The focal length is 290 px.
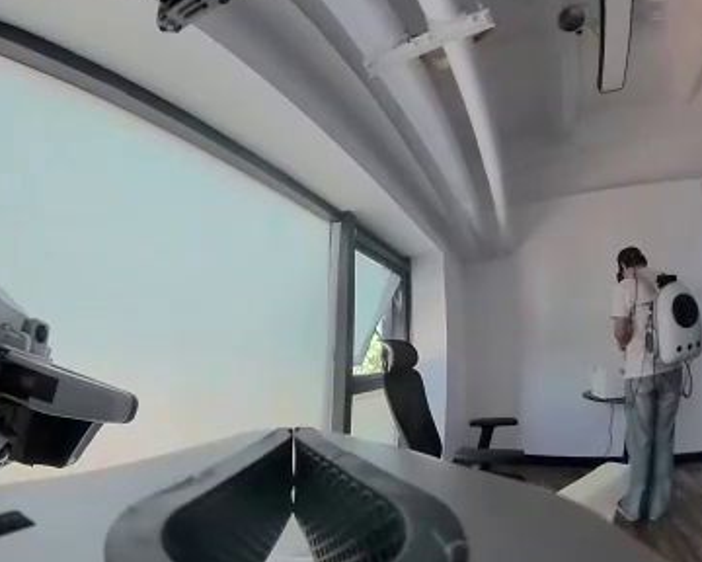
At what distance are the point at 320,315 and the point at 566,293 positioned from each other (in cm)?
250.2

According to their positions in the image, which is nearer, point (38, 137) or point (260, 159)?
point (38, 137)

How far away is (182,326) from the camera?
836mm

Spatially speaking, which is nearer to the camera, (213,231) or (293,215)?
(213,231)

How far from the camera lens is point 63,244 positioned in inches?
21.69

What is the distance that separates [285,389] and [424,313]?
1304 millimetres

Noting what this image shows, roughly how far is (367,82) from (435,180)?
81.6 centimetres

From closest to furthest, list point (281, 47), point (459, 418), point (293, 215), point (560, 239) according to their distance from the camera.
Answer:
point (281, 47)
point (293, 215)
point (459, 418)
point (560, 239)

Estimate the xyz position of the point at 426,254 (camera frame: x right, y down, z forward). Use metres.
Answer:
(0.567, -0.198, 2.240)

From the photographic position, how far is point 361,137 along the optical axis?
4.015 ft

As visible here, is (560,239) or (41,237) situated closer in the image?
(41,237)

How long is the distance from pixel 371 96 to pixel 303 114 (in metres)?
0.384

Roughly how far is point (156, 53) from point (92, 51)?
7.95 inches

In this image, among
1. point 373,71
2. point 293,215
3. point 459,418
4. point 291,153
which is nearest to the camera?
point 373,71

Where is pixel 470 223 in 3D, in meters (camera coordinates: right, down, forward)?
(0.921, -0.437, 2.232)

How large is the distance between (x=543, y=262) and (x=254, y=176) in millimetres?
2828

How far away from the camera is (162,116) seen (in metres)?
0.759

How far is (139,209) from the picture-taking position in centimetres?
75.1

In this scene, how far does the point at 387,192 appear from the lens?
137.0 centimetres

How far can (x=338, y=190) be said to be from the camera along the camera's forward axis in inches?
53.16

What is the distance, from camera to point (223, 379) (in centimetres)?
93.6

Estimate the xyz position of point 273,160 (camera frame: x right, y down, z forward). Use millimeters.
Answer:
(-300, -491, 1125)

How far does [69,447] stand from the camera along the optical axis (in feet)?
0.513
